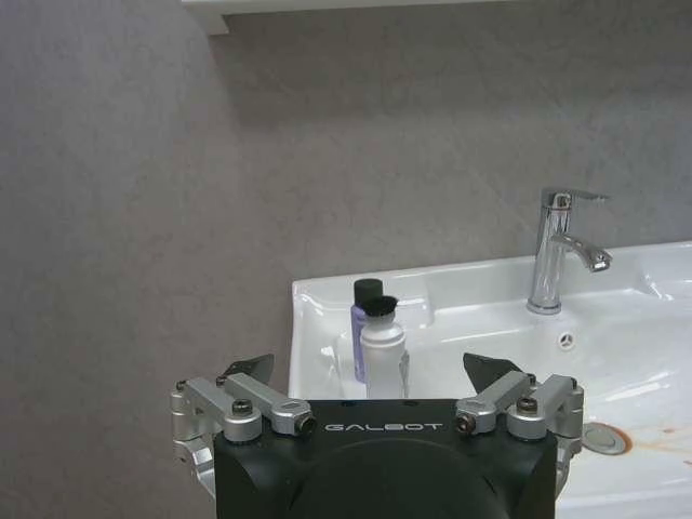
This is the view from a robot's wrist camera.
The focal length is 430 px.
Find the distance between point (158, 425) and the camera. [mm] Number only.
750

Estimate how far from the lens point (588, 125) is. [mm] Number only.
675

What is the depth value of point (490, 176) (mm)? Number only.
680

